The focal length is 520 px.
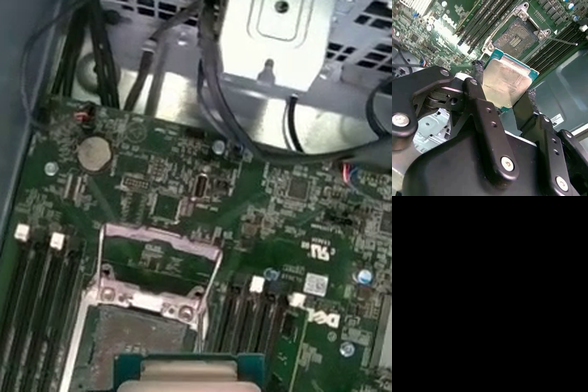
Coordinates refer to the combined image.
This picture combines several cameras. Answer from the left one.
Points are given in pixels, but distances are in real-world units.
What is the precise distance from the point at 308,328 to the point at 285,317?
0.81 inches

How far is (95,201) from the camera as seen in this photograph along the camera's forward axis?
306 mm

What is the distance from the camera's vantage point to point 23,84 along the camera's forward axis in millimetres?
270

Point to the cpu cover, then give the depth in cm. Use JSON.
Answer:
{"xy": [159, 302], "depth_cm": 29.7}

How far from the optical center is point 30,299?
0.297 metres

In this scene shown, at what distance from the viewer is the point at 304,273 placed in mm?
312

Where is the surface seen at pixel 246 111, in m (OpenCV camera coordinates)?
(0.032, -0.053, 0.333)

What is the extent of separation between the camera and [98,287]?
0.294 meters

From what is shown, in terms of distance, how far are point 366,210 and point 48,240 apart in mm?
188

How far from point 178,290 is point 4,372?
0.112 meters

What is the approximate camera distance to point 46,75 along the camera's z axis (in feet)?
1.034

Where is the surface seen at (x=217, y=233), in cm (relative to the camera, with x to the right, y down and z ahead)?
(1.2, 2.3, 31.0)

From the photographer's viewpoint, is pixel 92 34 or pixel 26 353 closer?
pixel 26 353

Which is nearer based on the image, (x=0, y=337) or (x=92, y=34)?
(x=0, y=337)

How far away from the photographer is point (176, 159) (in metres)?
0.312

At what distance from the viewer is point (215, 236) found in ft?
1.017

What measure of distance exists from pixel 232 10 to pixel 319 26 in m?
0.040
